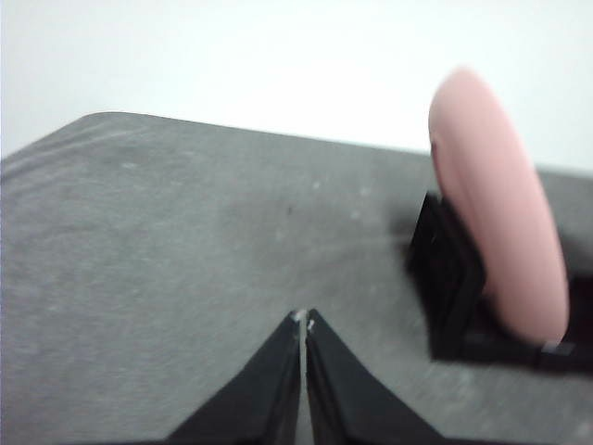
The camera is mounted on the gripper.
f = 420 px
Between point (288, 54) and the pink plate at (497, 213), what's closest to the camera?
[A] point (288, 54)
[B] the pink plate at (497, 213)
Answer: [B] the pink plate at (497, 213)
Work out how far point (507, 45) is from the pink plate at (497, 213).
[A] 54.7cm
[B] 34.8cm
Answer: [A] 54.7cm
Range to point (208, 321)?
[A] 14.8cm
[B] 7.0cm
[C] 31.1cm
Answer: [C] 31.1cm
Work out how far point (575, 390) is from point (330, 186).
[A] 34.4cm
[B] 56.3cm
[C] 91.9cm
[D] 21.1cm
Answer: [A] 34.4cm
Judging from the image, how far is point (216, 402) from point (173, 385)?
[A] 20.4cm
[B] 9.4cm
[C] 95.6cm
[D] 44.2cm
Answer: [A] 20.4cm
